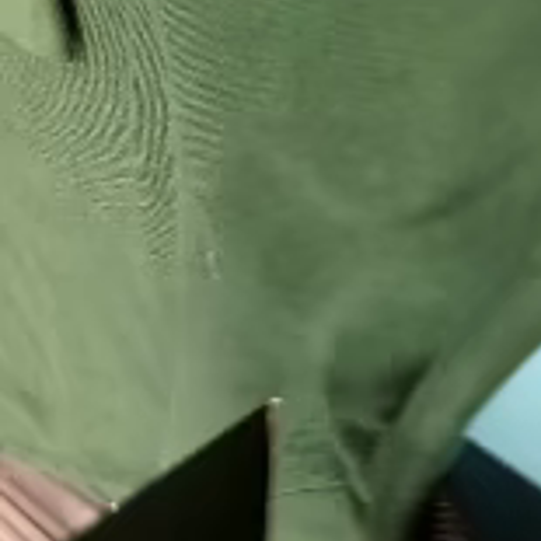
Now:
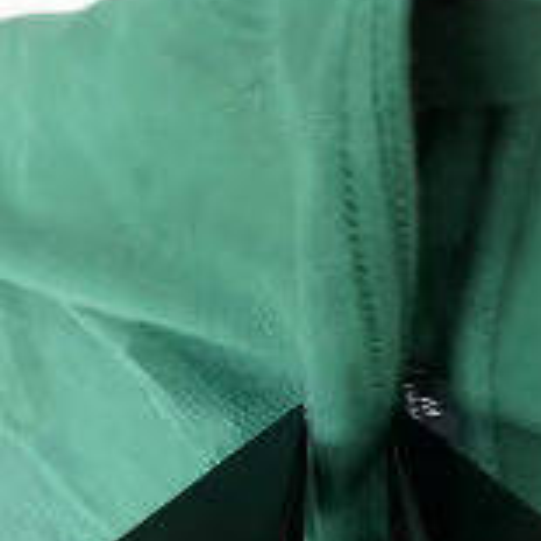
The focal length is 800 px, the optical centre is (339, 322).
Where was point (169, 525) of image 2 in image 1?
on the gripper
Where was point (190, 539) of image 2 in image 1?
on the gripper
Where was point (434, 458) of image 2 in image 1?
on the gripper
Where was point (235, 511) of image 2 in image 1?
on the gripper
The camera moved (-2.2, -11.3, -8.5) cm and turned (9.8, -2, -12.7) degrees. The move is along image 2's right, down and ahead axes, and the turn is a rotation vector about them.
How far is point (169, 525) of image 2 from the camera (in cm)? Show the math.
In image 1: it moves with the camera, so can't triangulate
Depth ≈ 13.4 cm
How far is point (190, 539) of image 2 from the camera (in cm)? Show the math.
In image 1: it moves with the camera, so can't triangulate
Depth ≈ 13.0 cm
